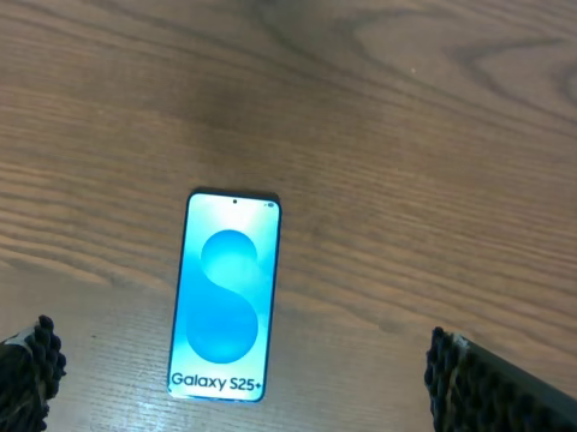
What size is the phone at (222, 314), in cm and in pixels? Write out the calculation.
True size: about 15.9 cm
Opposite edges: (214, 398), (234, 193)
Apparent size = sqrt((234 - 214)^2 + (398 - 193)^2) = 206 px
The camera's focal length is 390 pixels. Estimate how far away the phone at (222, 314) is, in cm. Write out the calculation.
Depth = focal length * true size / apparent size = 390 * 15.9 / 206 = 30.1 cm
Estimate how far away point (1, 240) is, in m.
0.306
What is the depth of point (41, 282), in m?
0.305
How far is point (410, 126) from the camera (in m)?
0.338
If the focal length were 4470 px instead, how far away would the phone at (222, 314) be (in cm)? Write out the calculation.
Depth = focal length * true size / apparent size = 4470 * 15.9 / 206 = 345.0 cm
